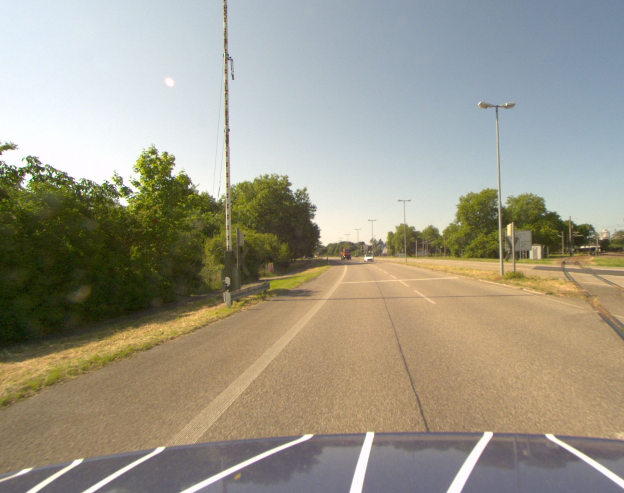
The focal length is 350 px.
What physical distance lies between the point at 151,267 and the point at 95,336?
311 inches

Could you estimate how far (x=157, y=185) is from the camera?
1822cm

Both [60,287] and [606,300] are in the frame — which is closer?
[606,300]

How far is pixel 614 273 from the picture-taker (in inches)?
814

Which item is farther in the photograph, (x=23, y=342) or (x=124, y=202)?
(x=124, y=202)

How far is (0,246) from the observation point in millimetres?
10703

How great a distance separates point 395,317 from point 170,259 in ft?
47.7

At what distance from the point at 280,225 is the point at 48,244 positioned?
51747 mm

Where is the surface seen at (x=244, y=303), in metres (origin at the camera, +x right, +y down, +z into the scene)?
(-2.50, 2.29, 14.48)

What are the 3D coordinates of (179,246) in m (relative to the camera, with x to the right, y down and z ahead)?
(-6.18, 0.05, 18.50)

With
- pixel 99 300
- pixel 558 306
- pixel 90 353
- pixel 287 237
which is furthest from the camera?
pixel 287 237

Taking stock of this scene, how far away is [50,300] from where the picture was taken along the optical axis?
11.9 metres

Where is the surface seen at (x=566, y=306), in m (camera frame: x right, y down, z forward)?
(7.49, 1.75, 9.08)

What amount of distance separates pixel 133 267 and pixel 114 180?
4838 mm

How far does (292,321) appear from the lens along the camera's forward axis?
31.2ft

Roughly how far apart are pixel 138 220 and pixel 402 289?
1201cm

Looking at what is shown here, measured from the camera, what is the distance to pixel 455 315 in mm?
8683

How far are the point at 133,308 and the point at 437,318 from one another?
1191 centimetres

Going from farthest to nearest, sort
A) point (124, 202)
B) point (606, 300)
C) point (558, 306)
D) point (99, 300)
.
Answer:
point (124, 202)
point (99, 300)
point (606, 300)
point (558, 306)

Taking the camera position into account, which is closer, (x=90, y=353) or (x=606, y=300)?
(x=90, y=353)

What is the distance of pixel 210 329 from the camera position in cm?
920

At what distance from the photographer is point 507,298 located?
11268mm

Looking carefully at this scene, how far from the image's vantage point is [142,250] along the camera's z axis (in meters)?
15.9
